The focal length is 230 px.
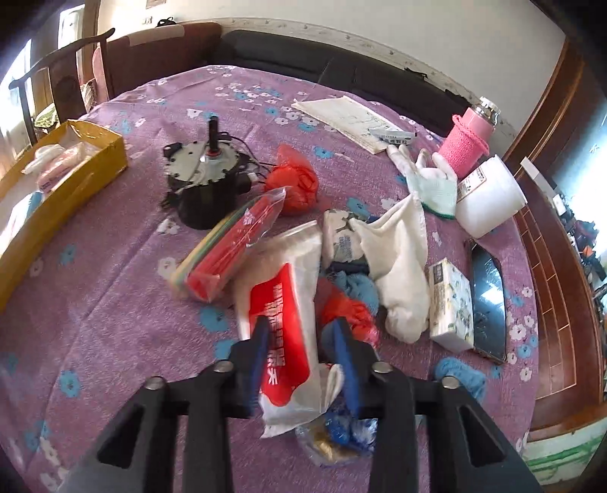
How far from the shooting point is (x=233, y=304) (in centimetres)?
15.6

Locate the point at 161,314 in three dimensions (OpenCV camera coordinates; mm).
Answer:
(-96, 37, 139)

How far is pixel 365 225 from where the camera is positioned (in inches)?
7.09

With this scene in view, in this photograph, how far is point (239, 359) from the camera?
3.28 inches

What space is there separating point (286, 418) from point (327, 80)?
1503mm

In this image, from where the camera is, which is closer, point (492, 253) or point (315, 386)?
point (315, 386)

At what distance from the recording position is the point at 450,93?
0.947 meters

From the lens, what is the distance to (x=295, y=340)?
0.105 m

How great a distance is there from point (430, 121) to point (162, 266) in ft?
4.872

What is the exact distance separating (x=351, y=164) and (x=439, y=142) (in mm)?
338

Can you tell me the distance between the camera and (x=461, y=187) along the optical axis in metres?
0.261

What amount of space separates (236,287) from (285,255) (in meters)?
0.043

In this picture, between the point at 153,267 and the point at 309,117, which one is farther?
the point at 309,117

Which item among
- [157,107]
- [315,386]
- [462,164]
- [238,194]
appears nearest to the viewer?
[315,386]

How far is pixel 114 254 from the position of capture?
0.492ft

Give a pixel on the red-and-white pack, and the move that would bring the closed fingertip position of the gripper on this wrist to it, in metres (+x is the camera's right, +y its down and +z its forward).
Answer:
(288,322), offset (-0.006, -0.007, -0.018)

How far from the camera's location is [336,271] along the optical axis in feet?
0.562

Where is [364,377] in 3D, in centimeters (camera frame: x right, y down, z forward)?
(2.3, 4.1, 7.3)
